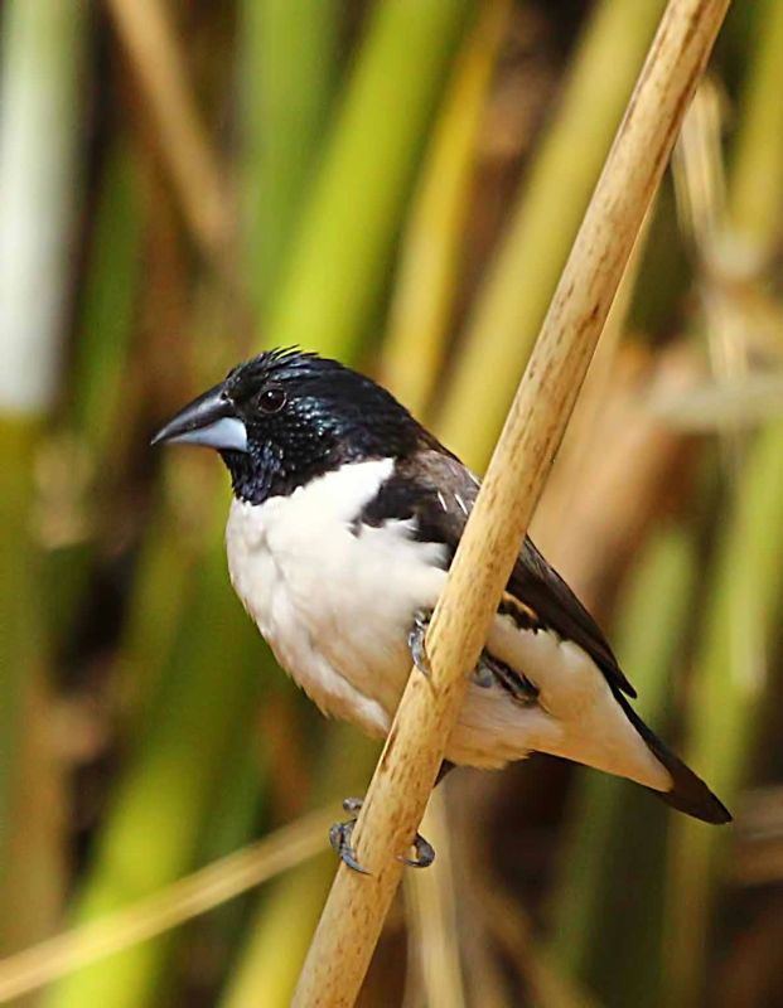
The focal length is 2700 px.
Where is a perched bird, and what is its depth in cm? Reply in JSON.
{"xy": [385, 581], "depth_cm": 43.1}
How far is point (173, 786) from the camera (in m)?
0.513
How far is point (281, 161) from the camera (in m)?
0.533
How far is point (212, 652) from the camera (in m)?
0.511
